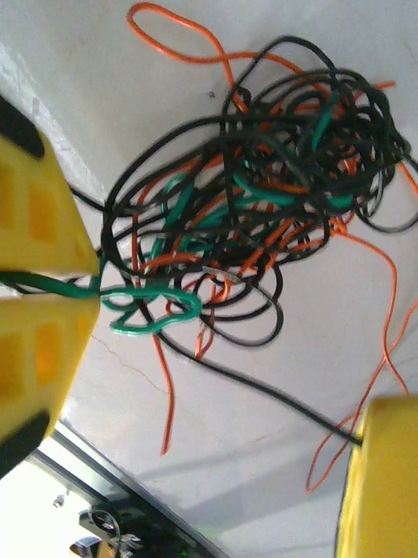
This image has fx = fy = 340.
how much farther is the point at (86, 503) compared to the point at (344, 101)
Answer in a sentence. Along the optical axis, the point at (86, 503) lies beyond the point at (344, 101) by 20.5 centimeters.
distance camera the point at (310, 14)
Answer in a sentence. The distance from the camera to the point at (310, 14) is 11.3 centimeters.
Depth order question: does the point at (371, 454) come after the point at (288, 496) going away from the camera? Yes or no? no
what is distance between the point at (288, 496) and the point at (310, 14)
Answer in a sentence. Between the point at (288, 496) and the point at (310, 14), the distance is 36.2 centimeters.
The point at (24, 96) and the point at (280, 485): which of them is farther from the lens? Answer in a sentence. Of the point at (24, 96) and the point at (280, 485), the more remote from the camera is the point at (280, 485).
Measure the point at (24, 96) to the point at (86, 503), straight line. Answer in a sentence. From the point at (24, 96) to the point at (86, 503) it is 34.2 centimeters.
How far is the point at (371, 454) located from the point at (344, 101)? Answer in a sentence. The straight-line distance between the point at (371, 454) and the point at (344, 101) is 10.5 centimeters.
